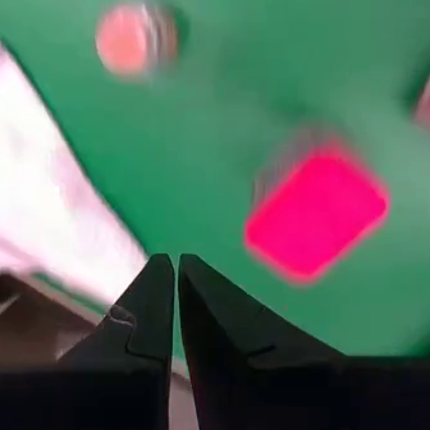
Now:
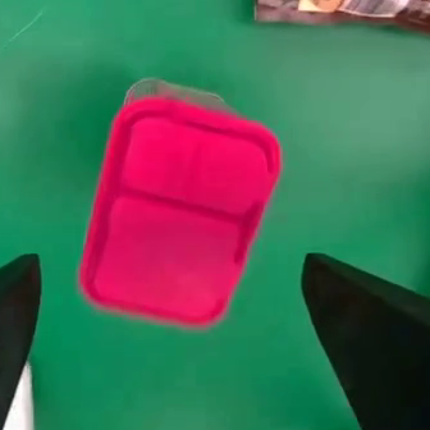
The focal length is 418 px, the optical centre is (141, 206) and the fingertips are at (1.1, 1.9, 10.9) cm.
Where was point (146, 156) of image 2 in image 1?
[314, 185]
